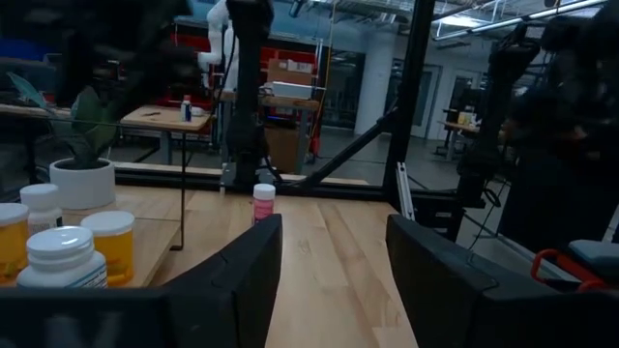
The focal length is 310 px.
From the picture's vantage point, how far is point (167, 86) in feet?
1.147

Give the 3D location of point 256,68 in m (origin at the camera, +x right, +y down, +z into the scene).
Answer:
(-0.118, -0.233, 0.670)

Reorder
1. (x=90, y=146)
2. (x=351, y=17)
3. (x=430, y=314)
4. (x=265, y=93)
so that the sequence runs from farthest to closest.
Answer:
(x=351, y=17) > (x=265, y=93) > (x=90, y=146) > (x=430, y=314)

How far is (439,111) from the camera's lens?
15.510 ft

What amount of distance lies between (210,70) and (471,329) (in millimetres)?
2707

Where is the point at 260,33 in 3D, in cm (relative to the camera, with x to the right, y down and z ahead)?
(-10.6, -29.8, 64.6)

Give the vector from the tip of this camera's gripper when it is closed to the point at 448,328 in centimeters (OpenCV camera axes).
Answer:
(2.0, 1.5, -4.0)

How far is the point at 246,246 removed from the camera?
3.07 inches

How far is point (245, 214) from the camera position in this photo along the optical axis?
0.637 metres

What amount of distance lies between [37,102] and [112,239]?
43.5cm

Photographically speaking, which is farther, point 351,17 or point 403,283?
point 351,17

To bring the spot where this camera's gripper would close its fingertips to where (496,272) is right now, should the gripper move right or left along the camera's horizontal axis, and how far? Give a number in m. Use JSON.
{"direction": "right", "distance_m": 0.029}

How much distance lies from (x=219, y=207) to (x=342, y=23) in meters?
4.775

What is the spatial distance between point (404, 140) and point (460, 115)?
4.275 m

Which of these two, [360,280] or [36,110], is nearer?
[360,280]

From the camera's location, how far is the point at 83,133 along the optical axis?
0.550 m

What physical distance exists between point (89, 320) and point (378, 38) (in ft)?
17.398

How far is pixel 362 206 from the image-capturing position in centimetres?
76.3

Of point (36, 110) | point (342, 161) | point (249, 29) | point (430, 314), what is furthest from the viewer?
point (36, 110)

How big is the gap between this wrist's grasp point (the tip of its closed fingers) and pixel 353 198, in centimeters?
70.8

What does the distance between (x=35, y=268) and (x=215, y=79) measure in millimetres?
2493

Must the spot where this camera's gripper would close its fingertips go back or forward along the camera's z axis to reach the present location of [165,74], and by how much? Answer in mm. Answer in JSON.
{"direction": "forward", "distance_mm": 228}

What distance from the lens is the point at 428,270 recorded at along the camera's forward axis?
0.077 m

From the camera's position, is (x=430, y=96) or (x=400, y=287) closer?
(x=400, y=287)

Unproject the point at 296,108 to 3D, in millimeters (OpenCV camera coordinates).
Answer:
(-122, -540, 2482)

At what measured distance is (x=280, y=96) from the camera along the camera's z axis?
8.291 feet

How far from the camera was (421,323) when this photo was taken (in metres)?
0.081
